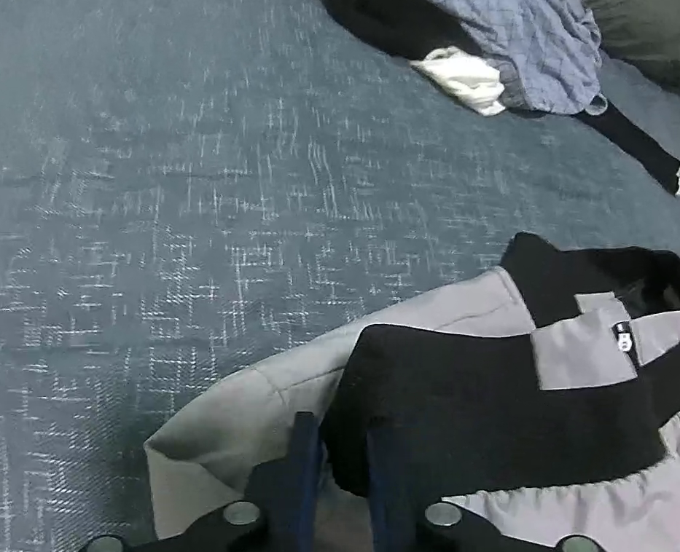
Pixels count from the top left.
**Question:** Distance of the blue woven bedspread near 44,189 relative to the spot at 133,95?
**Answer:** Approx. 8.3 centimeters

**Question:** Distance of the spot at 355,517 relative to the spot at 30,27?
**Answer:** Approx. 37.1 centimeters

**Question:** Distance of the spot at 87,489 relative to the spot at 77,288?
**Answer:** Approx. 8.0 centimeters

